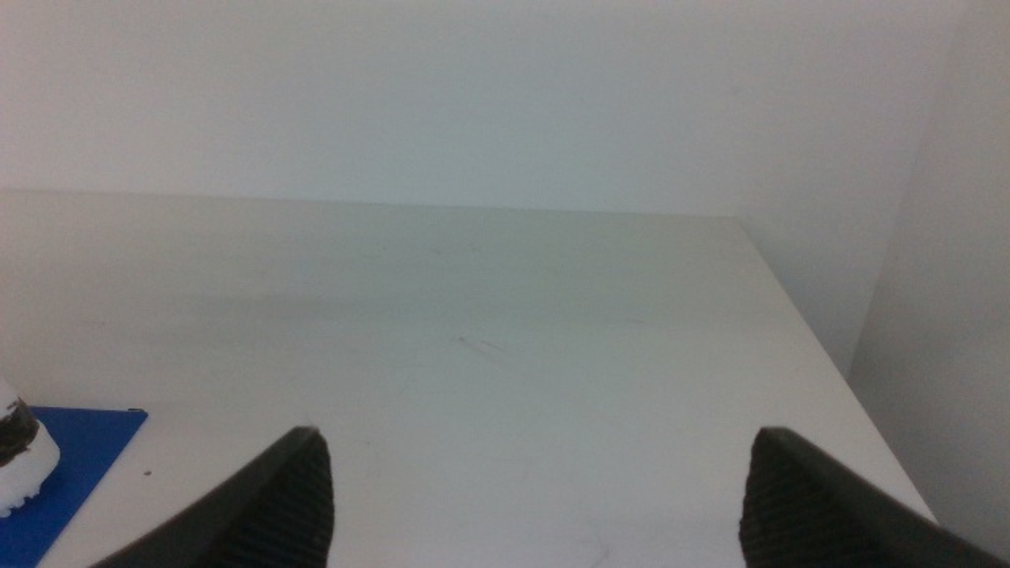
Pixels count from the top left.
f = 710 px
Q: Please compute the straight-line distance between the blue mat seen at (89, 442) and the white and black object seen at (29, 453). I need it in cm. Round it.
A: 5cm
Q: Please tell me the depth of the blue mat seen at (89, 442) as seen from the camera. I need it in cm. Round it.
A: 36cm
